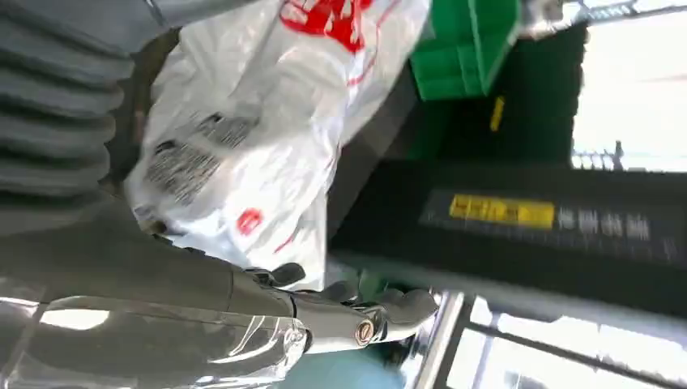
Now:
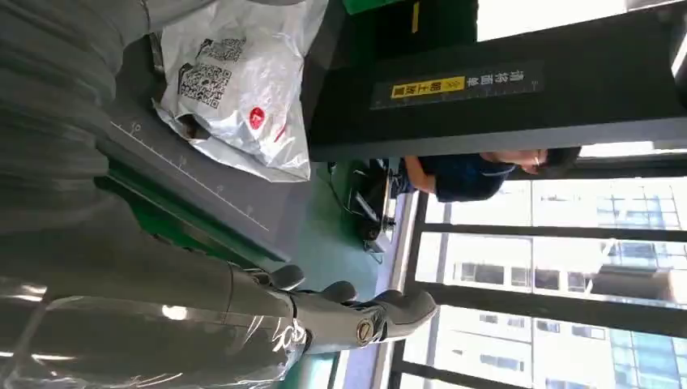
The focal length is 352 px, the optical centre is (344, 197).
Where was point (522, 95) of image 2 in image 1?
[650, 260]
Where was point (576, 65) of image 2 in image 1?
out of view
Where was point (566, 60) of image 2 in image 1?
out of view
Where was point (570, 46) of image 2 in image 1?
out of view
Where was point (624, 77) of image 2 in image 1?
out of view
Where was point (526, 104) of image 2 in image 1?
[655, 277]
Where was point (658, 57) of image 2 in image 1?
out of view
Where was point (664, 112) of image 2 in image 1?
out of view
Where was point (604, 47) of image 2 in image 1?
out of view
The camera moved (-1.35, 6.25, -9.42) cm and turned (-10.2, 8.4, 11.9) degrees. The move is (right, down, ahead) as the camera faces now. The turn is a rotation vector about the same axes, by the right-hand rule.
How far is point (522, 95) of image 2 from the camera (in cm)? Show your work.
Match in image 1: (650, 260)
Lens distortion: small
With the camera's turn undone = (650, 260) rotated by (10.2, -8.4, -11.9) degrees = (569, 141)
Parallax in x = 569 - 522 = 47 px
Pixels from centre = 569 - 344 = 225 px
Depth = (focal length × move right - pixels from centre × move ahead) / parallax = (352 × (-1.35) - 225 × (-9.42)) / 47 = (-475.2 - (-2119.5)) / 47 = 1644.3 / 47 = 35.0 cm
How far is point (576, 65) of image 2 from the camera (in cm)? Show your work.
Match in image 1: out of view, so can't triangulate
Depth by eye ≈ 34.0 cm
